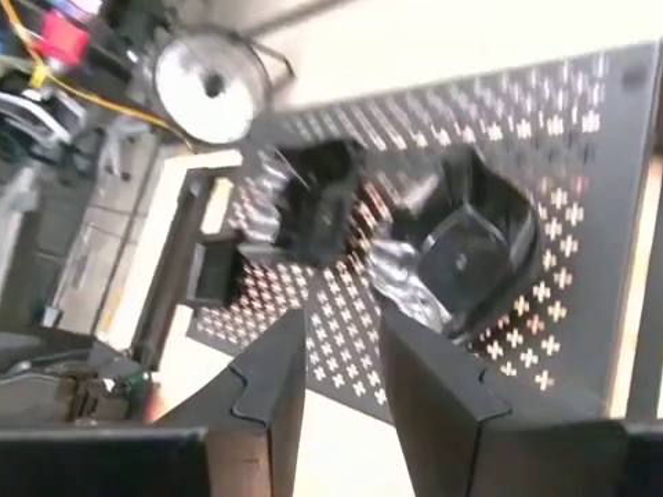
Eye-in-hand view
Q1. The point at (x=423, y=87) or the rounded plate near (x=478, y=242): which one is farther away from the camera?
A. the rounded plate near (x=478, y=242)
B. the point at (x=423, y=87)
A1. B

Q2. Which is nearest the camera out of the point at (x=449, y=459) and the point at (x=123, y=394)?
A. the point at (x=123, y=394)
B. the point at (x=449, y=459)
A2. B

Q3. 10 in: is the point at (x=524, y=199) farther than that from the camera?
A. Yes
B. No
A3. B

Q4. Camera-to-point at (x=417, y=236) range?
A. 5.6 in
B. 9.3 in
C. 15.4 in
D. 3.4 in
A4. B

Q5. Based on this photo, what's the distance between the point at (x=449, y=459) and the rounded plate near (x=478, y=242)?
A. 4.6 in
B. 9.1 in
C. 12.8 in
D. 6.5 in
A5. D

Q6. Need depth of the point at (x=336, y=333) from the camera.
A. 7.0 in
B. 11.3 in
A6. B

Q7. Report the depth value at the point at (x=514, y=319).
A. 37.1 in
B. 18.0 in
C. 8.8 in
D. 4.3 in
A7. C

